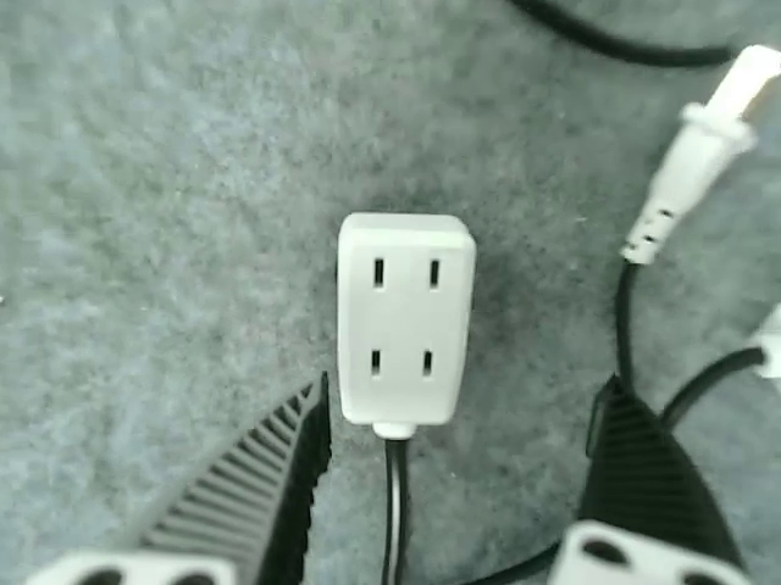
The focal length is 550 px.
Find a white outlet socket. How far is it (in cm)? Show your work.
Pixel: (406, 321)
Edges: (406, 213), (406, 438)
Apparent span = 438 - 213 = 225 px
True span ≈ 4.8 cm
Depth = focal length * true span / apparent span = 550 * 4.8 / 225 = 11.7 cm
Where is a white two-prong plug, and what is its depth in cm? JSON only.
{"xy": [688, 159], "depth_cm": 12.1}
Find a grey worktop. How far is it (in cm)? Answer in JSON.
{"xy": [145, 183], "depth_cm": 12.4}
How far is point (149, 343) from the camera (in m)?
0.132
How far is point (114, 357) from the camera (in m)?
0.132
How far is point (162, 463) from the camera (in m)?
0.138
